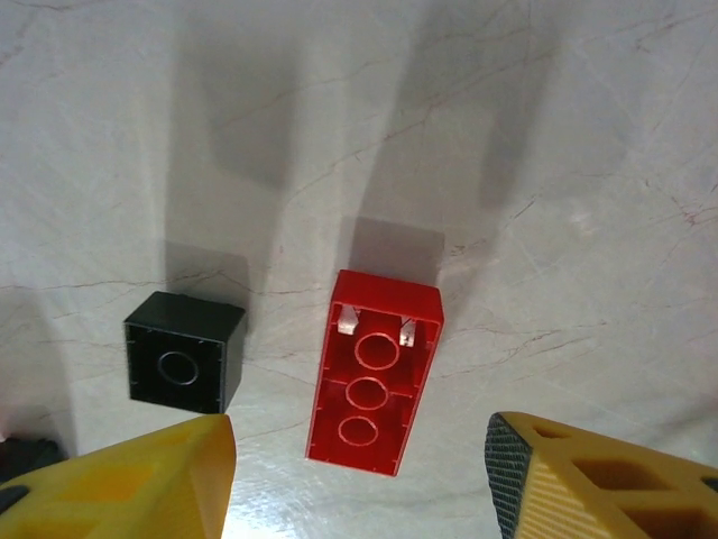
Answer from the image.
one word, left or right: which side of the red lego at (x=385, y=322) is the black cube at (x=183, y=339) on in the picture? Left
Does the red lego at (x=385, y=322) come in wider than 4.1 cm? No
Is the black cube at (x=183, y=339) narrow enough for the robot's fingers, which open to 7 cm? Yes
